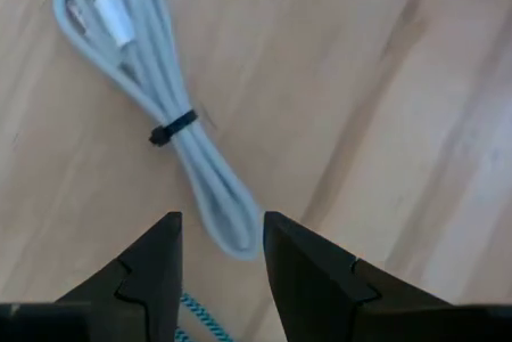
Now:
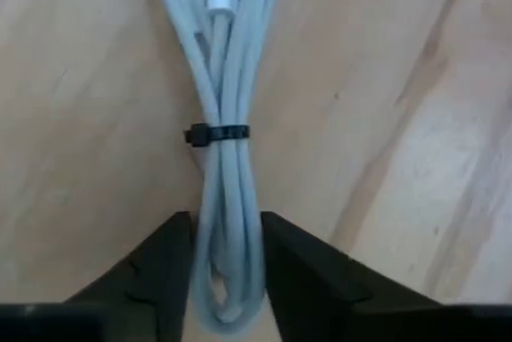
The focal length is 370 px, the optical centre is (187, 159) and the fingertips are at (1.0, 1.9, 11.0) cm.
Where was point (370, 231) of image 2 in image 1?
[349, 191]
